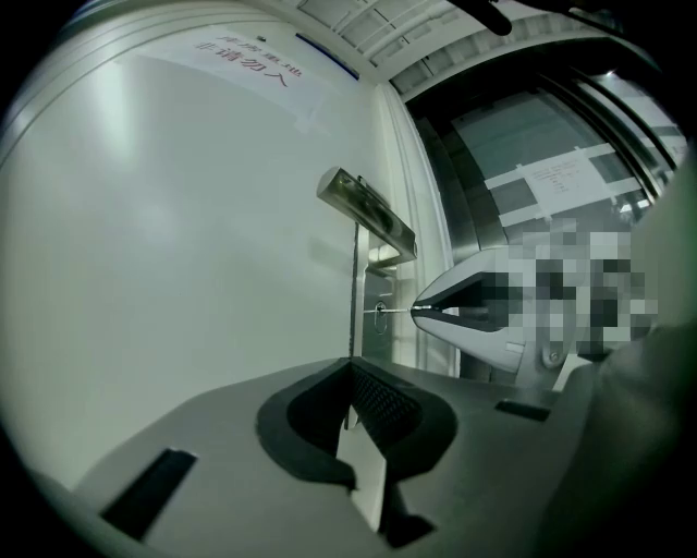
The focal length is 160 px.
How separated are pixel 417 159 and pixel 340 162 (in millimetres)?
260

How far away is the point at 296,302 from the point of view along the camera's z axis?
0.442 feet

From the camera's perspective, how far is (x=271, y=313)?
0.12 m

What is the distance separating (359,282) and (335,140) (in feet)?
0.73

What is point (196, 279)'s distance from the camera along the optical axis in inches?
3.40

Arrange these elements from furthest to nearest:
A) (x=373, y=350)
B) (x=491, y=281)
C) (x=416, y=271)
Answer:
(x=416, y=271) → (x=373, y=350) → (x=491, y=281)

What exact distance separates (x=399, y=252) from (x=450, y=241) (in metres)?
0.40

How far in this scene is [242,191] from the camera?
0.11 metres

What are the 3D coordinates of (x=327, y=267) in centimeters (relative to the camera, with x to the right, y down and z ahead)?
(-2.1, -1.0, 16.3)

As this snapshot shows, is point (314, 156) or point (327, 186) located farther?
point (314, 156)

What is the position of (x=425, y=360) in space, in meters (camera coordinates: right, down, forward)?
(0.106, 0.114, 0.201)

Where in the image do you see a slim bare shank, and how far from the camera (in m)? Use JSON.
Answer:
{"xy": [394, 310], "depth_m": 0.206}

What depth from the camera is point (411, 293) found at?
21.9 cm

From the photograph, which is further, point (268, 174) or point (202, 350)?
point (268, 174)

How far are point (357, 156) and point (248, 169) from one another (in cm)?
19.4

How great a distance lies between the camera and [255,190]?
12.3 centimetres

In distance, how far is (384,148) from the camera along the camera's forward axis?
12.81 inches

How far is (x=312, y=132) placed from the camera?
180mm
